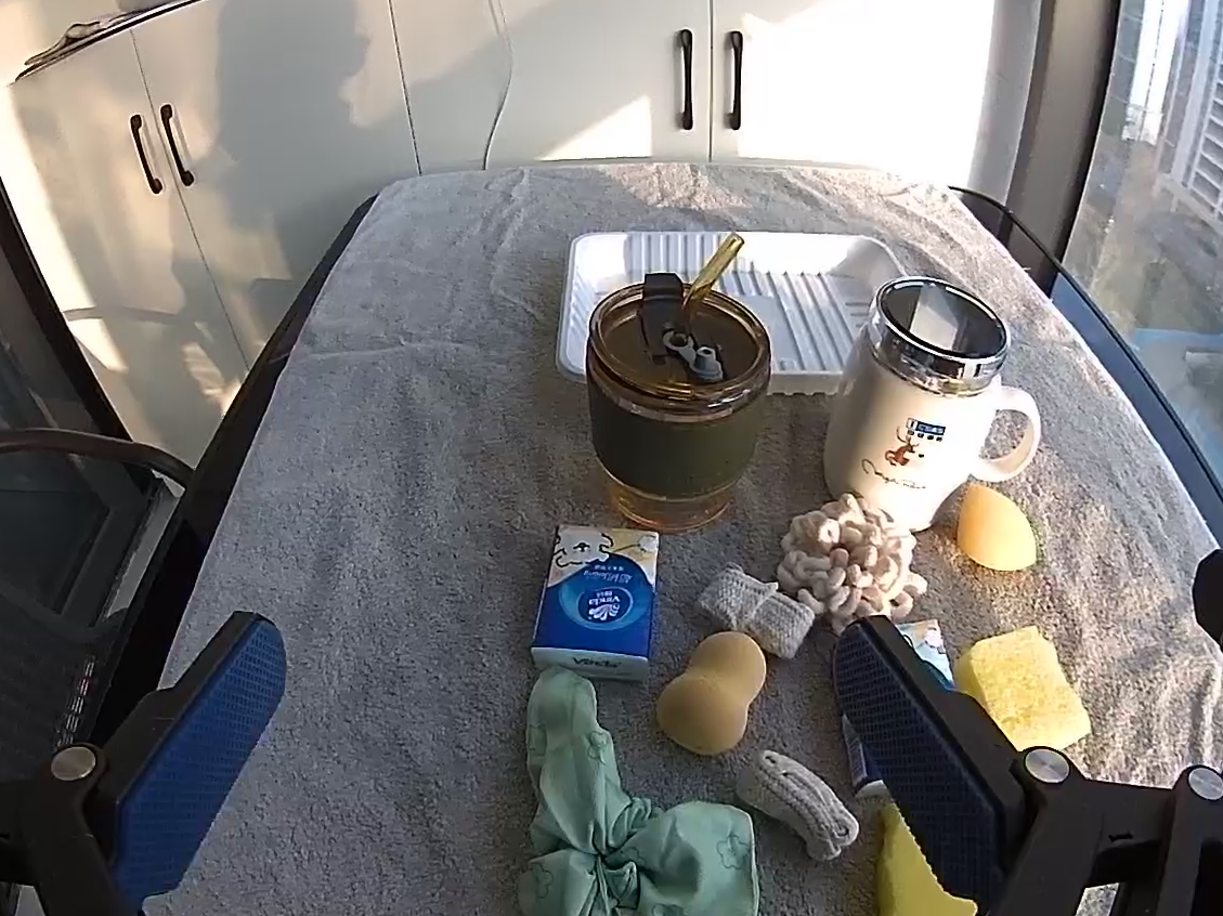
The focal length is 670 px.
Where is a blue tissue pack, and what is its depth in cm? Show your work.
Location: (601, 587)
Edges: (541, 595), (654, 608)
Size in the image = sqrt((654 - 541)**2 + (608 - 595)**2) = 114 px
Physical size ~ 5.3 cm
Distance = focal length * physical size / size in the image = 670 * 5.3 / 114 = 31.1 cm
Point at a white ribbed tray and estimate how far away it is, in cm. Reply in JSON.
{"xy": [806, 284], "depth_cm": 52.5}
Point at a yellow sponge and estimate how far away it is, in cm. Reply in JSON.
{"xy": [1010, 675], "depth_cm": 24.4}
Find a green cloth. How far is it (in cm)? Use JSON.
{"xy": [625, 875], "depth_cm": 20.2}
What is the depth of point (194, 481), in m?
0.421
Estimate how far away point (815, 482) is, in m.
0.375
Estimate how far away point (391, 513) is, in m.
0.384
